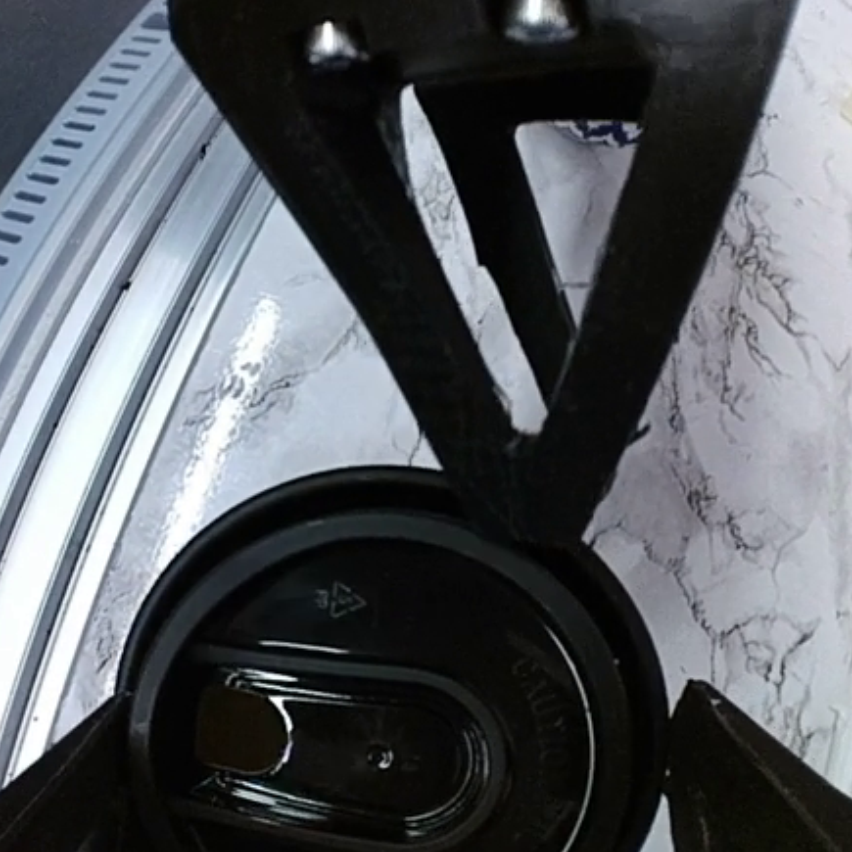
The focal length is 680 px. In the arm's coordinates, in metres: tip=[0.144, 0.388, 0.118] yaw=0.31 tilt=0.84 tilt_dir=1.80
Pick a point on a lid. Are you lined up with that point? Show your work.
Lid: pixel (371, 684)
Spot straight below the gripper: (412, 738)
Gap right in the image ≈ -0.005 m
Gap up in the image ≈ 0.009 m
Image right, in the arm's axes = (cos(yaw), sin(yaw)) = (cos(0.31), sin(0.31)) = (0.952, 0.305)
Image up, in the arm's axes = (-sin(yaw), cos(yaw)) = (-0.305, 0.952)
Move = gap right * image right + gap up * image up = -0.005 * (0.952, 0.305) + 0.009 * (-0.305, 0.952) = (-0.008, 0.007) m
Goal = tip + move = (0.144, 0.388) + (-0.008, 0.007) = (0.136, 0.395) m
Distance to move = sqrt((-0.008)^2 + 0.007^2) = 0.011 m
Lined up (within 0.02 m)? 0.011 < 0.02, so yes
